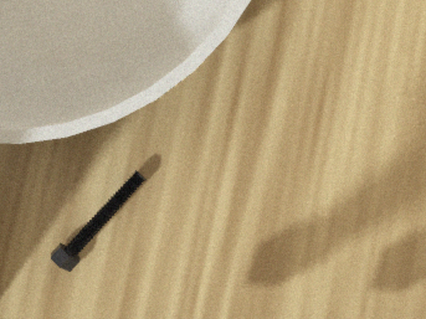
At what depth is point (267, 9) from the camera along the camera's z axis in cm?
16.2

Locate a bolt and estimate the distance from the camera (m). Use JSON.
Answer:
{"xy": [92, 227], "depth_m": 0.155}

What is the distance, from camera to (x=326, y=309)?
145 millimetres

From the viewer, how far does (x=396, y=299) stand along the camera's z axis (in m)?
0.142

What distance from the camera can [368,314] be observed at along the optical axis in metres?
0.143

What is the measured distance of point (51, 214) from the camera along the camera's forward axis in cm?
16.2

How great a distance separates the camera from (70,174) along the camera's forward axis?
0.536 ft

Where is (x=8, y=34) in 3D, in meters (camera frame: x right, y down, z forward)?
(-0.055, -0.034, 0.169)

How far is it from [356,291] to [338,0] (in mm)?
78

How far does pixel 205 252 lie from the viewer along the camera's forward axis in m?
0.153

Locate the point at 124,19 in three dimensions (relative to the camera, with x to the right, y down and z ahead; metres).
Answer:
(-0.023, -0.038, 0.164)

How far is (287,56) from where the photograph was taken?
0.159 meters

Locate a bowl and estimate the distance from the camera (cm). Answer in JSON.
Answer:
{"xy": [61, 2], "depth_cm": 16.8}

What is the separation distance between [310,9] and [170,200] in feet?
0.211
